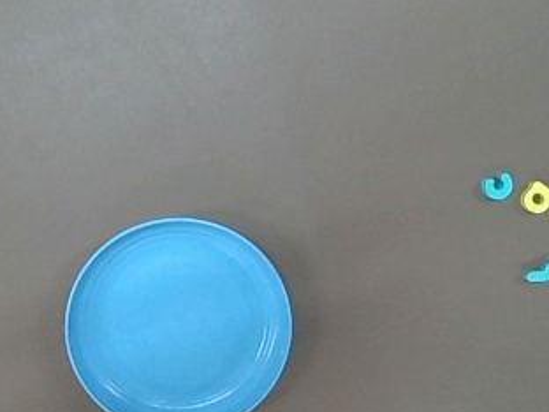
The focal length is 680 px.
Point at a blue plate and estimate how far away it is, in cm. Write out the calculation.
Location: (176, 312)
Edges: (65, 327), (291, 327)
Span in pixels = 291 - 65 = 226 px
Real span ≈ 19.7 cm
Depth = focal length × real span / span in pixels = 680 × 19.7 / 226 = 59.3 cm
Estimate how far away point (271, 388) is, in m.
0.606
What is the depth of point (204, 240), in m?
0.597
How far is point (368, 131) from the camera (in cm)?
59.0
